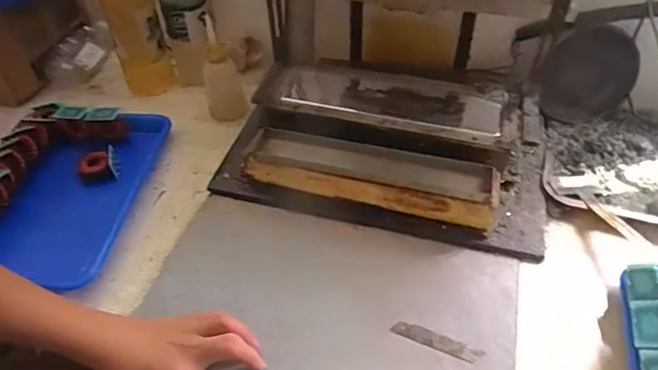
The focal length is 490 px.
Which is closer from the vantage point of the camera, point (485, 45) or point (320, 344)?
point (320, 344)

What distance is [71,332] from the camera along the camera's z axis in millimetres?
462

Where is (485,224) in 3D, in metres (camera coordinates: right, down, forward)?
(0.193, 0.048, 0.601)

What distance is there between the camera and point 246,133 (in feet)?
2.416

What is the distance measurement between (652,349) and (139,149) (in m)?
0.726

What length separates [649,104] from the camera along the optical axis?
76.5cm

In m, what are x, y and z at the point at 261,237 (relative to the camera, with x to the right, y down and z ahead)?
(-0.091, 0.071, 0.651)

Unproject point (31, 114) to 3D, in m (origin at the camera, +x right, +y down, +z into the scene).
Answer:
(-0.476, -0.113, 0.780)

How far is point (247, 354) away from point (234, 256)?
0.557ft

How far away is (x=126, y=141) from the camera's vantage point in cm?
78.0

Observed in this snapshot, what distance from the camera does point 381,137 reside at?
650 millimetres

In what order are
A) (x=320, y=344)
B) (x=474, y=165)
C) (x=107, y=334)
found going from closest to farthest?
(x=107, y=334) < (x=320, y=344) < (x=474, y=165)

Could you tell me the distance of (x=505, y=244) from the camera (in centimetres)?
60.8

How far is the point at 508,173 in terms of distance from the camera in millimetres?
647

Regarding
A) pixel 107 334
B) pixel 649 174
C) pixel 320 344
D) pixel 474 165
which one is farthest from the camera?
pixel 649 174

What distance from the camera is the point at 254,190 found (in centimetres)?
68.2

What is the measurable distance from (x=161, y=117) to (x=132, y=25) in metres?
0.158

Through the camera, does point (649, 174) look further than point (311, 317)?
Yes

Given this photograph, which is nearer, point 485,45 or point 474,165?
point 474,165

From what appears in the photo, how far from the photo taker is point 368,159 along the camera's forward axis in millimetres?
633

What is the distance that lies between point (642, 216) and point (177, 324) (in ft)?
1.894

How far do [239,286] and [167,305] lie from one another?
8.7 centimetres

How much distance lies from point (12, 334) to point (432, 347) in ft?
1.346
